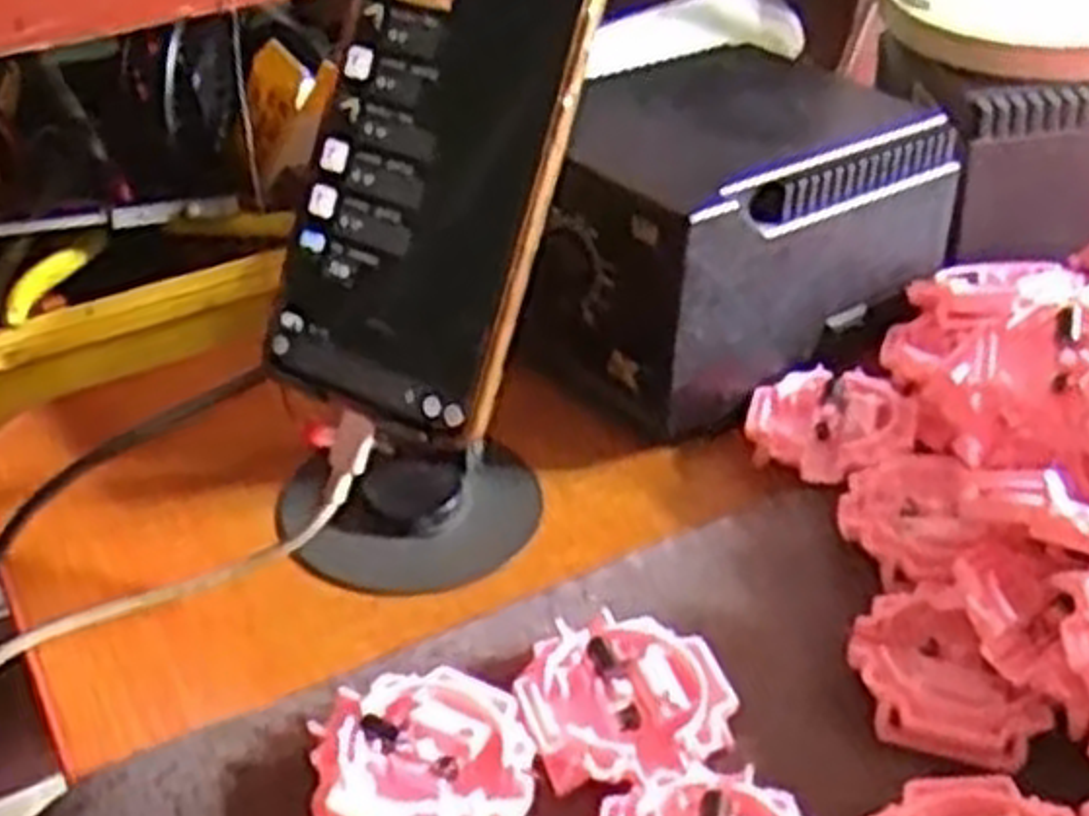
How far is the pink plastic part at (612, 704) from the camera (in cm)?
36.2
